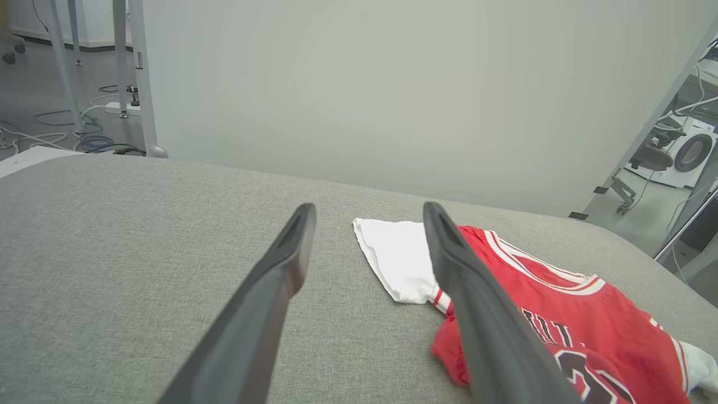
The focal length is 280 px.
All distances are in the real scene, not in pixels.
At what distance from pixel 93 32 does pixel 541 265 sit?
11.067 feet

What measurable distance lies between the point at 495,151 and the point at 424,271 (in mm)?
518

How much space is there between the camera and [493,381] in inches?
2.07

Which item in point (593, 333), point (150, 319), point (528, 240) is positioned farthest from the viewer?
point (528, 240)

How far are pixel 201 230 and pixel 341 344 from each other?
0.603 ft

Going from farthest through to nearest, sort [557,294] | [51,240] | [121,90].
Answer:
[121,90], [557,294], [51,240]

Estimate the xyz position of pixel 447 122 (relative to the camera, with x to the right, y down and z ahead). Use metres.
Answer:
(0.212, -0.167, 0.644)

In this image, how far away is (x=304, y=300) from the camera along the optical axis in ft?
0.79

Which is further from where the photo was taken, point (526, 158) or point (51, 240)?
point (526, 158)

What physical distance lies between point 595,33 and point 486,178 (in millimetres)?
380

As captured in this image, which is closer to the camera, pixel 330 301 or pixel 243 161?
pixel 330 301

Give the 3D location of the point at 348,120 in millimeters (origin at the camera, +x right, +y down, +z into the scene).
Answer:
(-20, -167, 637)

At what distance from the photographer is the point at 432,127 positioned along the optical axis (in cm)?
64.9

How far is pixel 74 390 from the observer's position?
0.498 feet

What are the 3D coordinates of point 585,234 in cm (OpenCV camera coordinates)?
(45.0, 8.2, 52.4)

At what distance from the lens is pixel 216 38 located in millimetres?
542

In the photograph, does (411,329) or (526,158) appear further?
(526,158)

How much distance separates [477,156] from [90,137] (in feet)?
4.78

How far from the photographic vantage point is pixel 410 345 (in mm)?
226

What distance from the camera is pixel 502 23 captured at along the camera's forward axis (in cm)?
54.0

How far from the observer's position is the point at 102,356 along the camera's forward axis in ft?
0.56

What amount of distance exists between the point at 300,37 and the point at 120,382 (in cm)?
57.9

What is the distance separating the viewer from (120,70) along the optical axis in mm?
1243
